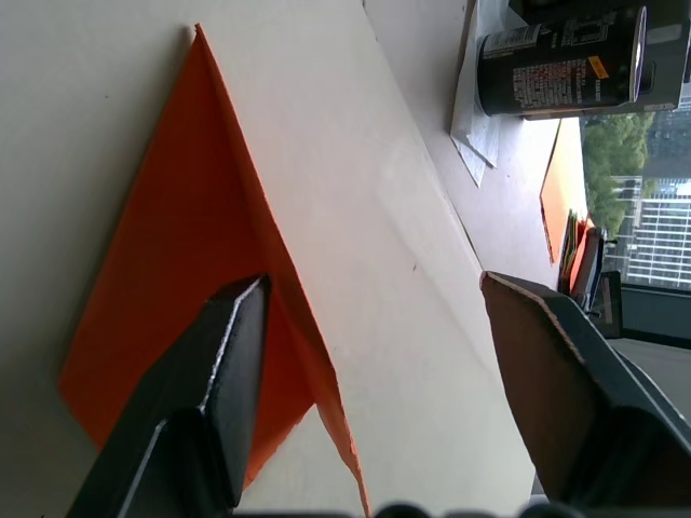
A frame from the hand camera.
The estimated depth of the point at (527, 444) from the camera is 3 inches.
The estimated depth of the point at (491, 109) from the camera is 12 inches.
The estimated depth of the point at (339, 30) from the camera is 7 inches.
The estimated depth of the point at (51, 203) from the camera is 4 inches.
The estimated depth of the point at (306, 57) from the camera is 6 inches.
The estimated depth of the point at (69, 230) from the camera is 4 inches.
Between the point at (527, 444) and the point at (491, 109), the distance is 11 inches.
